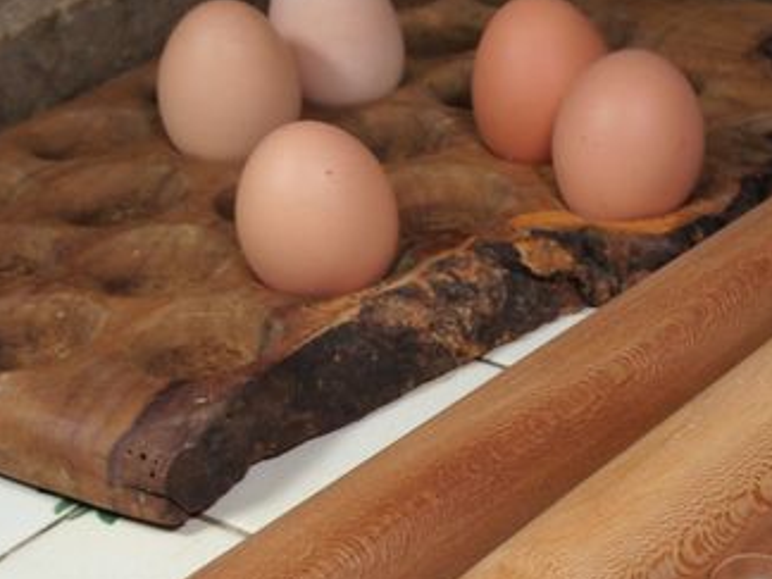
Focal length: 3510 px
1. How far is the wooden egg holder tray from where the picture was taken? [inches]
approximately 41.3 in
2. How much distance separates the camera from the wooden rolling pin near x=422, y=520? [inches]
approximately 34.2 in
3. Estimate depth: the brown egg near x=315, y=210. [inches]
approximately 39.4 in
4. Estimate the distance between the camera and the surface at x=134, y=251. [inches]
approximately 41.4 in
